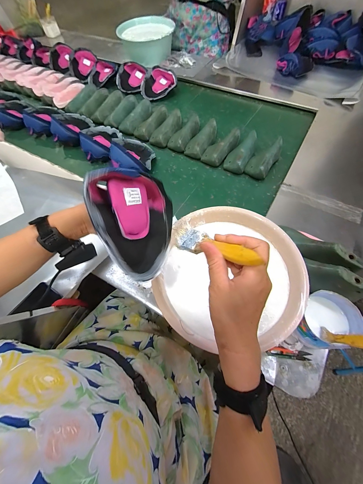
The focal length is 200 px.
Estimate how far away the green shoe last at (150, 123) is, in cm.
87.2
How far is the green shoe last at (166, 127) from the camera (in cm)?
84.3
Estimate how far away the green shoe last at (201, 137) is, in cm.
80.1
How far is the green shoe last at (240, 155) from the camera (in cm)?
75.2
